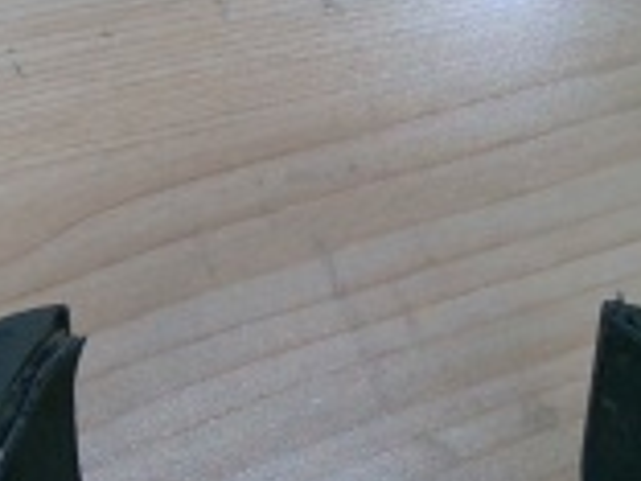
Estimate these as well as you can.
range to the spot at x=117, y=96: 164mm
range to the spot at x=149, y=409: 128mm
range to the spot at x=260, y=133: 161mm
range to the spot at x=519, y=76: 173mm
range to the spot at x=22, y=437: 76mm
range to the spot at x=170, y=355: 133mm
